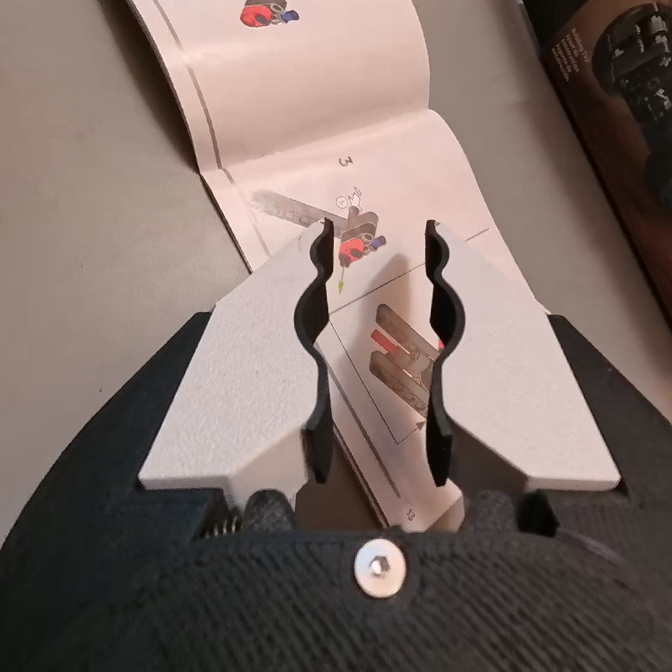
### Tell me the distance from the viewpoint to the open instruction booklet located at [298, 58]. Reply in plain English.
Depth: 139 mm.

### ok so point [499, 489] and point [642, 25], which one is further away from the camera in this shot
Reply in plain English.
Point [642, 25] is further away.

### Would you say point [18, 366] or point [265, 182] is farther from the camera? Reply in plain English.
Point [265, 182] is further away.

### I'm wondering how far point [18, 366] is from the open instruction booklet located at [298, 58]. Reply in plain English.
123 mm

